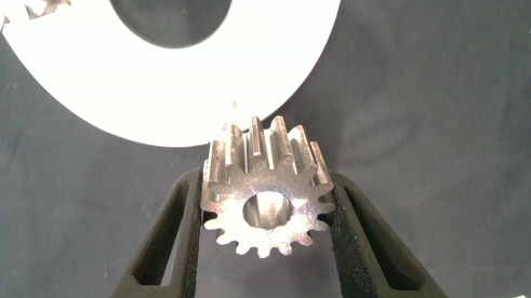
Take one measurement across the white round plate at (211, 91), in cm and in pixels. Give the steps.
Real size ≈ 12.3 cm
Opposite edges: (30, 72), (308, 72)
Apparent size = 308 − 30 = 278 px
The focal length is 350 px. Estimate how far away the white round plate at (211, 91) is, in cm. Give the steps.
Depth = focal length × real size / apparent size = 350 × 12.3 / 278 = 15.5 cm
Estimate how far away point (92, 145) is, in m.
0.177
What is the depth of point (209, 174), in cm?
10.6
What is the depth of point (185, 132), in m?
0.172
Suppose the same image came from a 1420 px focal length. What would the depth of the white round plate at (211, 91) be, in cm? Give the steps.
Depth = focal length × real size / apparent size = 1420 × 12.3 / 278 = 62.8 cm
